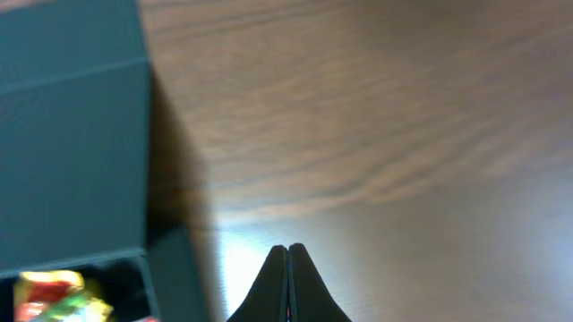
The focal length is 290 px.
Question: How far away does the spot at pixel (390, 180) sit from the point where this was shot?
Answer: From the viewpoint of this photo, the spot at pixel (390, 180) is 285 millimetres away.

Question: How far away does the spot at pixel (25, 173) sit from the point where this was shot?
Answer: From the viewpoint of this photo, the spot at pixel (25, 173) is 254 millimetres away.

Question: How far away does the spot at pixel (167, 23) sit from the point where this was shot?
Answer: From the viewpoint of this photo, the spot at pixel (167, 23) is 282 millimetres away.

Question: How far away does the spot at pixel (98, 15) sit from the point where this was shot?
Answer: From the viewpoint of this photo, the spot at pixel (98, 15) is 283 millimetres away.

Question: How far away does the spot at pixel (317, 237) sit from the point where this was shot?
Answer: From the viewpoint of this photo, the spot at pixel (317, 237) is 293 millimetres away.

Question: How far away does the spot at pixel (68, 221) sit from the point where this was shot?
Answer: From the viewpoint of this photo, the spot at pixel (68, 221) is 229 millimetres away.

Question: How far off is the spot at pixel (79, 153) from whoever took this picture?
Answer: Measured from the camera, the spot at pixel (79, 153) is 257 millimetres away.

